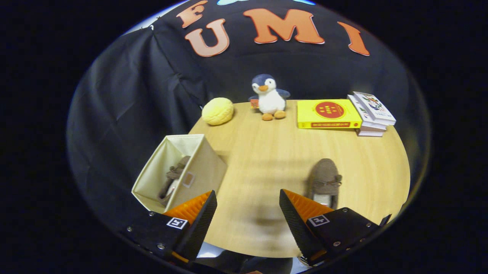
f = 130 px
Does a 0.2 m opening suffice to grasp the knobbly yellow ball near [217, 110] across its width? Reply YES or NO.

YES

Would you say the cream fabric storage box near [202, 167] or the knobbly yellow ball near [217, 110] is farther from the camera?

the knobbly yellow ball

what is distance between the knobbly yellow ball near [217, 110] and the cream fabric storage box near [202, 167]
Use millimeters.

341 mm

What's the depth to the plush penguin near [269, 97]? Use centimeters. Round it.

48 cm

